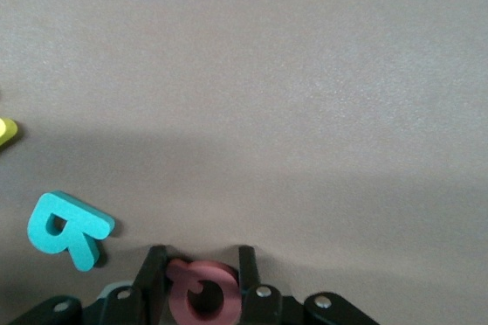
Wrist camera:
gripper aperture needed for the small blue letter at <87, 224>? Around 3.0 cm.
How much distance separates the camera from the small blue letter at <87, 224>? Around 14.7 cm.
